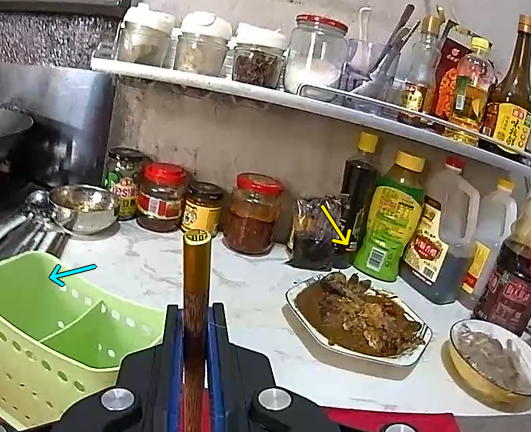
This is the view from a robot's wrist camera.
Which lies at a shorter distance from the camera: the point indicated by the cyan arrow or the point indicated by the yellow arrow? the point indicated by the cyan arrow
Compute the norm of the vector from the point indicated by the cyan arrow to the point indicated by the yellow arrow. 55.6 centimeters
